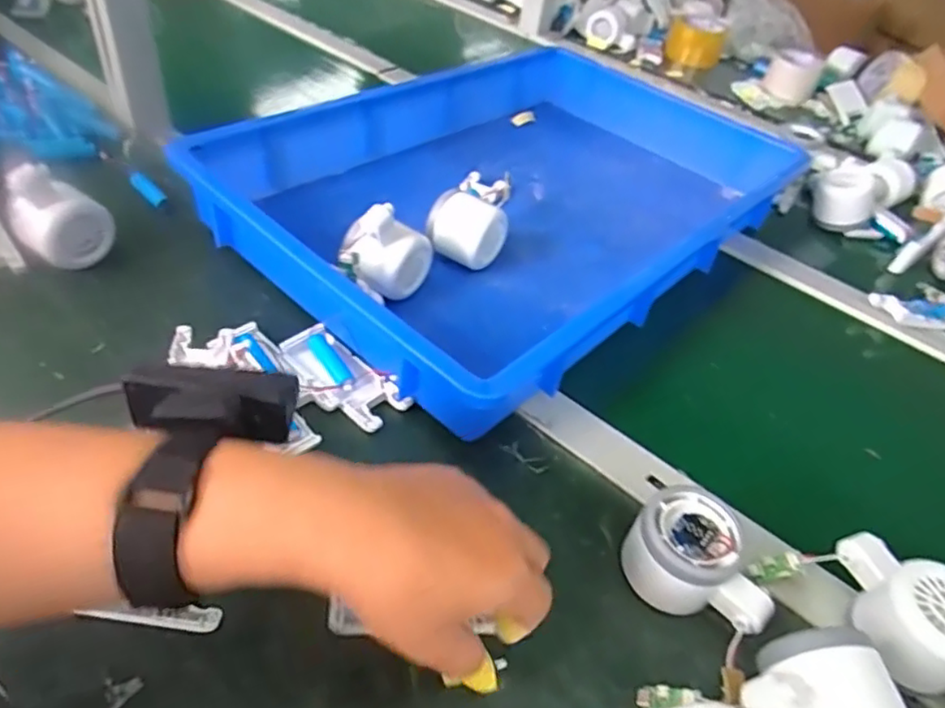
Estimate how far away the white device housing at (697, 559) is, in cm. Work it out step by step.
Endpoints: (632, 590), (766, 591)
Real span ≈ 7.8 cm
Span in the image = sqrt((766 - 632)^2 + (591 - 590)^2) = 134 px
Focal length ≈ 630 px
Distance from the camera = focal length * real span / span in the image = 630 * 7.8 / 134 = 36.7 cm
